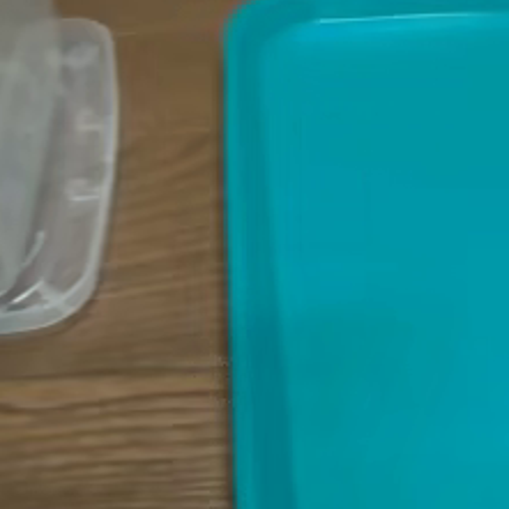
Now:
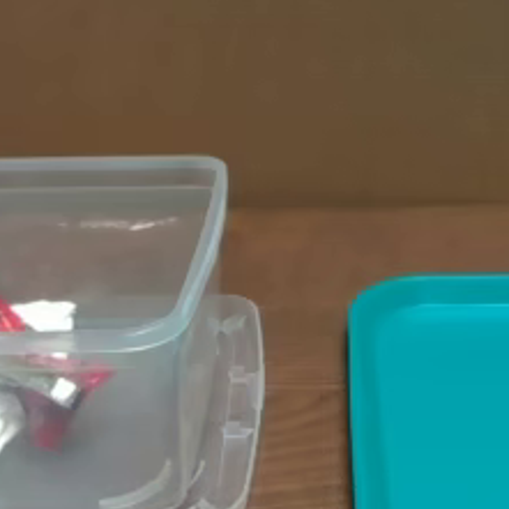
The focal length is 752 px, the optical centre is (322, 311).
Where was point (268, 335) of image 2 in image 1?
[124, 68]
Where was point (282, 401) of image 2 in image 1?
[144, 151]
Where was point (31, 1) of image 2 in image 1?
out of view
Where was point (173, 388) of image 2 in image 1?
out of view
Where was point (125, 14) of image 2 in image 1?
out of view
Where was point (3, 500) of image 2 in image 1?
out of view
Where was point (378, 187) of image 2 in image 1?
out of view
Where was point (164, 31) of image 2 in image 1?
out of view
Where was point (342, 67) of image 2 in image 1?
out of view
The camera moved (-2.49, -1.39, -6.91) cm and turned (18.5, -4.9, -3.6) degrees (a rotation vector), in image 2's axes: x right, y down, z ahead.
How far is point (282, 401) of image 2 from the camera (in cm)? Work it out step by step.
Match in image 1: (144, 151)
Lens distortion: small
With the camera's turn undone = (144, 151) rotated by (-18.5, 4.9, 3.6) degrees = (216, 389)
Disparity in x = 216 − 282 = -66 px
Pixels from centre = 216 − 322 = -106 px
Depth = (focal length × move right − pixels from centre × move ahead) ÷ disparity = (752 × (-2.49) − (-106) × (-6.91)) ÷ (-66) = (-1872.48 − 732.46) ÷ (-66) = -2604.94 ÷ (-66) = 39.5 cm
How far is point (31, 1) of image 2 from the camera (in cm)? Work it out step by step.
Match in image 1: out of view, so can't triangulate
Depth ≈ 53.5 cm
